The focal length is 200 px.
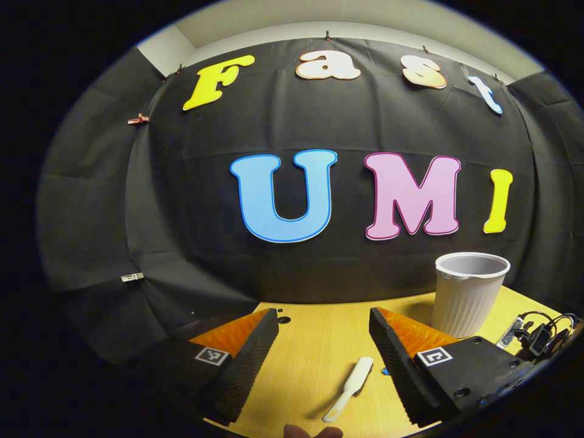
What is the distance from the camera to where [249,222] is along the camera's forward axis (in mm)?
571

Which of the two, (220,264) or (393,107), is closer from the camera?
(393,107)

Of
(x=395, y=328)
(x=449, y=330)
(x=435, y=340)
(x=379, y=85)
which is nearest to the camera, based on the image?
(x=435, y=340)

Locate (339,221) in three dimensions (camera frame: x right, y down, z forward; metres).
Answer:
(0.134, 0.007, 0.541)

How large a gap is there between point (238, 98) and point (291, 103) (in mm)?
196

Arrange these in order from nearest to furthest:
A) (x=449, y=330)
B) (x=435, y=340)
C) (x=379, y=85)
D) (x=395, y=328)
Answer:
(x=435, y=340)
(x=395, y=328)
(x=449, y=330)
(x=379, y=85)

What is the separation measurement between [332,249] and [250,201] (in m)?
0.29

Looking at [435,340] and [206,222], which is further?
[206,222]

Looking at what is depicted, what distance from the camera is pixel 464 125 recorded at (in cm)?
40.1

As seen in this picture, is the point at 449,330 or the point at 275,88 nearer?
the point at 449,330

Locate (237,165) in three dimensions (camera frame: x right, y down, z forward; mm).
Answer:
(-167, -179, 549)

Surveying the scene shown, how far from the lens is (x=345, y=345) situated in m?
0.43

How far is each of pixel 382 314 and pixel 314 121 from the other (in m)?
0.56

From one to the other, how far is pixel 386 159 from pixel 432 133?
0.702ft

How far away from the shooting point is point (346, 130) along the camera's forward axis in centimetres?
49.2

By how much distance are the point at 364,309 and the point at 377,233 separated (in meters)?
0.34

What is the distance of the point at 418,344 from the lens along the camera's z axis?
0.209 feet

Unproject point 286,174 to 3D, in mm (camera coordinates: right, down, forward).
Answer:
(-17, -143, 536)

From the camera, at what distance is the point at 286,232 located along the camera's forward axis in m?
0.56

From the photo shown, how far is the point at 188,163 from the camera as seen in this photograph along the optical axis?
0.58m

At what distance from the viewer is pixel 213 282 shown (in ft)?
2.12

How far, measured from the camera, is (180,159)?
22.76 inches

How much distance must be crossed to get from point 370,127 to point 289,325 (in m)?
0.76
